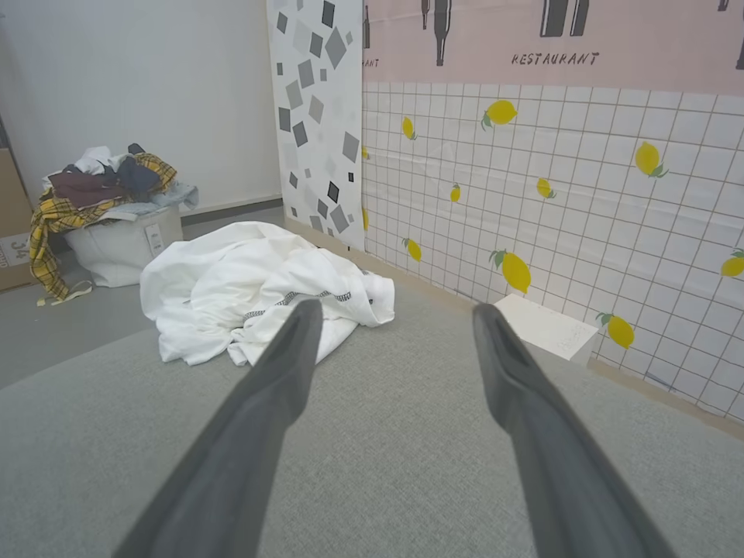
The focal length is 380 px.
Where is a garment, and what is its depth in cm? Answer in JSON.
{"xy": [226, 280], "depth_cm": 41.8}
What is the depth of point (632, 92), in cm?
66.3
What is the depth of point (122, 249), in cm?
123.0
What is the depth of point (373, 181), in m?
1.213
